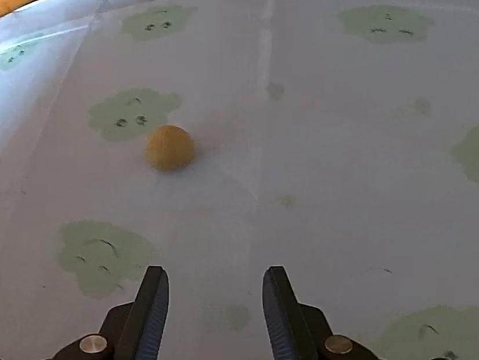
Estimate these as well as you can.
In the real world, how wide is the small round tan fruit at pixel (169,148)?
2.8cm
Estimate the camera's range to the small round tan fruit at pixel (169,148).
19.0cm
